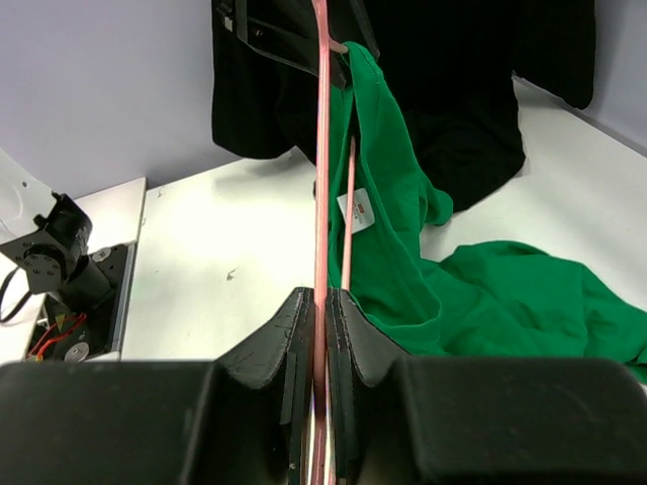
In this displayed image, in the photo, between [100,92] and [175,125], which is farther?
[175,125]

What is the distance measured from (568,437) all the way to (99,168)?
81.9 cm

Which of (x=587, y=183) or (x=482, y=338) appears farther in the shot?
(x=587, y=183)

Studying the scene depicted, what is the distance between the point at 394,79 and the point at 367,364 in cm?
57.0

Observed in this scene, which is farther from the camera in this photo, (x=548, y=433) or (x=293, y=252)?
(x=293, y=252)

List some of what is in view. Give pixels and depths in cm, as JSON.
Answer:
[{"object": "shirt", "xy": [485, 303], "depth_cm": 35.2}]

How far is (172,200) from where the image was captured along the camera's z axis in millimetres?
680

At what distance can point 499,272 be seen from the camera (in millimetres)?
386

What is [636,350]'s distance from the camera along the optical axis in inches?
12.91

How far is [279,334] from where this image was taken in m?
0.09

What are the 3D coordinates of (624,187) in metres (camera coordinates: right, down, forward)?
(0.369, -0.065, 0.477)

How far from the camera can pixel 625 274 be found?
0.40 metres

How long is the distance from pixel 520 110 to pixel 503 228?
0.922 feet

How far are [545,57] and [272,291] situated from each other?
505 mm

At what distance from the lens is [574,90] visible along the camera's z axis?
585 millimetres

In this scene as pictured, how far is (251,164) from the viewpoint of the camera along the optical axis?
0.71m

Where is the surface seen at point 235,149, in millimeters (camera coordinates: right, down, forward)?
(-135, -146, 633)

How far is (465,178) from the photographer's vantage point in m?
0.53
